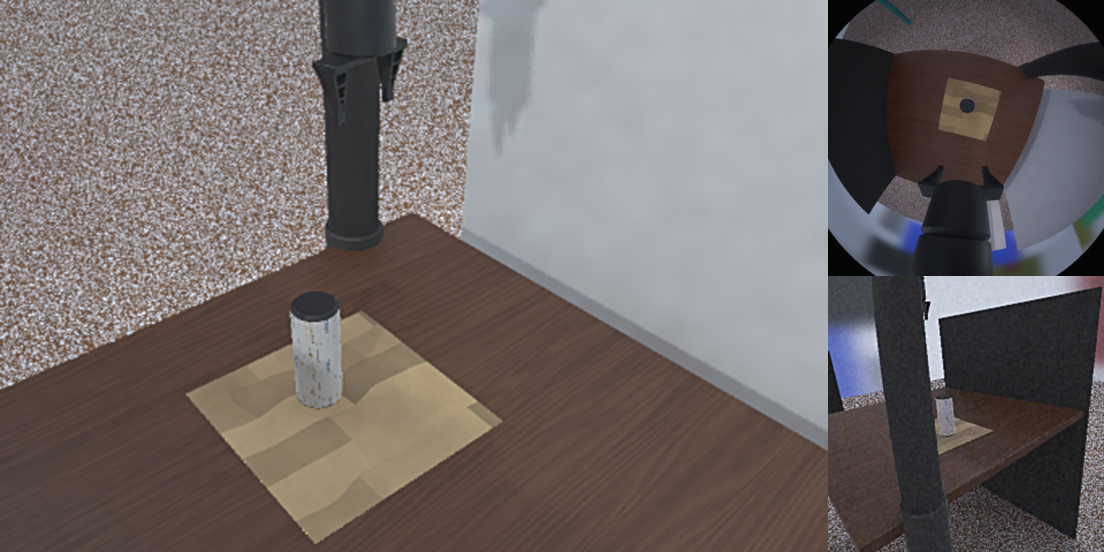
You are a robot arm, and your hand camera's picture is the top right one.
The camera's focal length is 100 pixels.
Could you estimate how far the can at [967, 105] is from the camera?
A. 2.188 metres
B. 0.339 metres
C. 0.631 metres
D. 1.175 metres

B. 0.339 metres

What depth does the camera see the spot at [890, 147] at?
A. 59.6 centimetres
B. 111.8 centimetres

A. 59.6 centimetres

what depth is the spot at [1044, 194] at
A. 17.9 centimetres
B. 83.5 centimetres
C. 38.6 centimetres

C. 38.6 centimetres

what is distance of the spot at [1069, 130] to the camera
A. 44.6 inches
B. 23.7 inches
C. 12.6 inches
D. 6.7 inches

C. 12.6 inches

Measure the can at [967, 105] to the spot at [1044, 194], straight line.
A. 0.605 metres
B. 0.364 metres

A. 0.605 metres

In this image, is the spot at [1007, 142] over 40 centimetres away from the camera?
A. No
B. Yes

B. Yes

